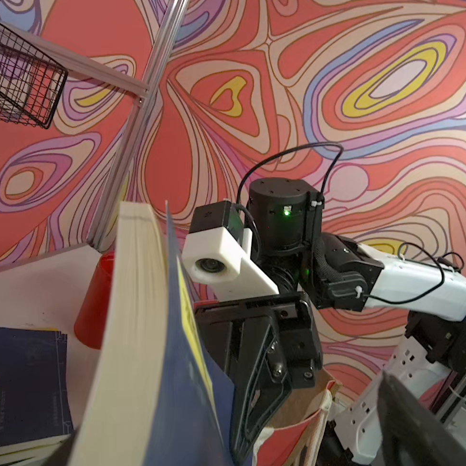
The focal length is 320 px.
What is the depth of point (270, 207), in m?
0.305
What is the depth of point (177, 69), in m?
0.860
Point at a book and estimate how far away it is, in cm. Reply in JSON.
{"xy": [7, 415], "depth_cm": 41.2}
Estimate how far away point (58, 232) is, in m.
0.847
